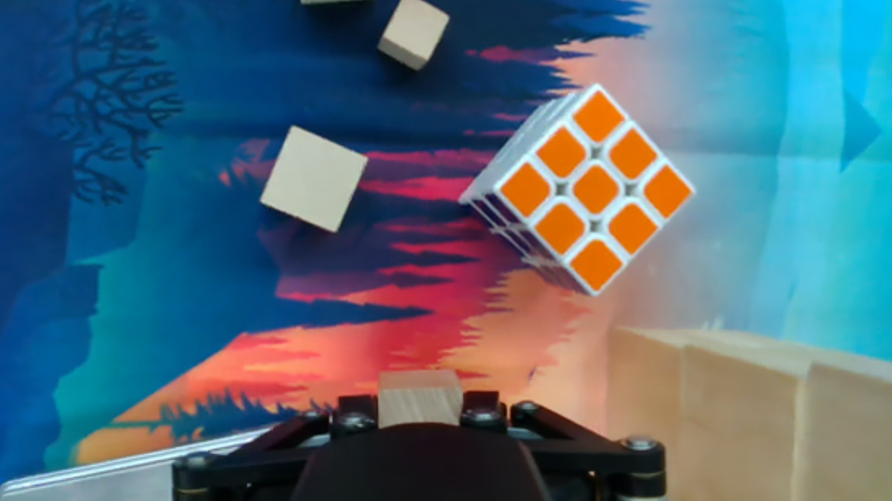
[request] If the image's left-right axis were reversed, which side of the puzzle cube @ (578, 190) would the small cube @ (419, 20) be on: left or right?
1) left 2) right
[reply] 2
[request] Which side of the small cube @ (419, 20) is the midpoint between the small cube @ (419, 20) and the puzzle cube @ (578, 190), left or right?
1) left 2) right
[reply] 2
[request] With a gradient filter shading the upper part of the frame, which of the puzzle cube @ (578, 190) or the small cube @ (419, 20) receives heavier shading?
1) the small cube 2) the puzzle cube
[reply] 1
